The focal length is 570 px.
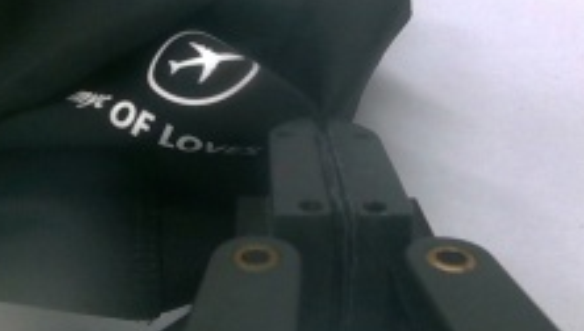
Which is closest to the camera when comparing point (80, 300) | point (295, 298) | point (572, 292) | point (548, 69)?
point (295, 298)

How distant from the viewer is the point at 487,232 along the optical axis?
5.31 inches

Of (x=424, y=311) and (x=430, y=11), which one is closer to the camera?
(x=424, y=311)

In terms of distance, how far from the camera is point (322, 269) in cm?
8.1

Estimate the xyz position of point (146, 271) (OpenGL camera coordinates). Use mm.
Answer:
(-27, -20, -107)

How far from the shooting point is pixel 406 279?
7.1 cm

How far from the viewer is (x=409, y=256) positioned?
7.3cm

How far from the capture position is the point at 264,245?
7.4 cm

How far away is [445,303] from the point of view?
64 millimetres

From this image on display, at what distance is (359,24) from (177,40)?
1.77 inches

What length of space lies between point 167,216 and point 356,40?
2.47 inches

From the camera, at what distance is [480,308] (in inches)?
2.48

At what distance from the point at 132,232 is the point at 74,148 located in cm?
2.0

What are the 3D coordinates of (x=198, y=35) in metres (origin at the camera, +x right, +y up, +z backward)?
(-0.021, 0.029, -0.124)

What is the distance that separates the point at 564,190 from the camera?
14.0cm

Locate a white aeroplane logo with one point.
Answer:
(201, 64)

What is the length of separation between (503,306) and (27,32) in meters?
0.11
